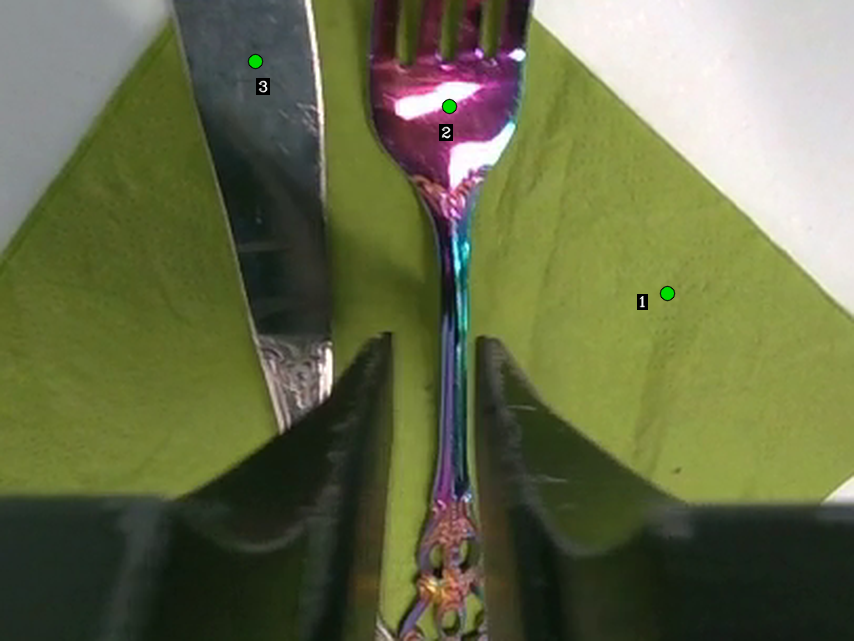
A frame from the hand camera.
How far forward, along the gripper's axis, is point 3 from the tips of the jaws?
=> ~1 in.
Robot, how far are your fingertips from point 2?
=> ~2 in.
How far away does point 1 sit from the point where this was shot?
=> ~7 in.
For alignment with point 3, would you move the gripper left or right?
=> Left.
